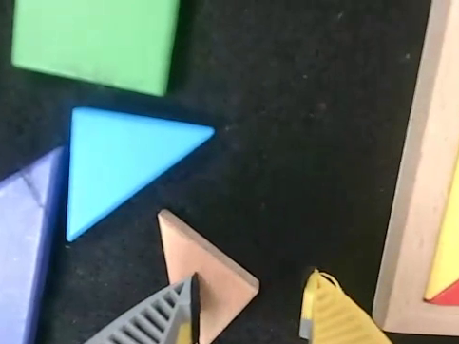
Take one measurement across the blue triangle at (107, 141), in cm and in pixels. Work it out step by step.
True span ≈ 2.3 cm
Edge pixels: (83, 108), (142, 188)
Apparent span = √((142 - 83)² + (188 - 108)²) = 99 px
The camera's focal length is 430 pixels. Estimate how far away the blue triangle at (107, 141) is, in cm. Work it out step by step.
Distance from the camera = focal length × true span / apparent span = 430 × 2.3 / 99 = 10.0 cm
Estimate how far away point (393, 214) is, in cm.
12.0
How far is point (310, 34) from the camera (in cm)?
10.7
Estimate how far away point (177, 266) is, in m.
0.118
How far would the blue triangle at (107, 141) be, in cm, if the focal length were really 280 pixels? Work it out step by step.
Distance from the camera = focal length × true span / apparent span = 280 × 2.3 / 99 = 6.5 cm
